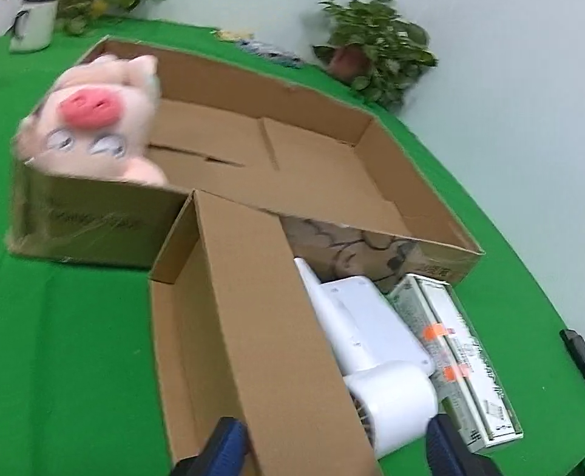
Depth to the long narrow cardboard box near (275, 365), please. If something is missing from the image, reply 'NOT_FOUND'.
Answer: 14.0 cm
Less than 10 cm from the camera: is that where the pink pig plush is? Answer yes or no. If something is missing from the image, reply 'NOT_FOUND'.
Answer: no
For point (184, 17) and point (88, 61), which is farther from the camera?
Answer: point (184, 17)
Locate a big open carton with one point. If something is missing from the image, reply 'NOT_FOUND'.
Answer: (323, 104)
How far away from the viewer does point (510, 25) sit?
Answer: 80.5 cm
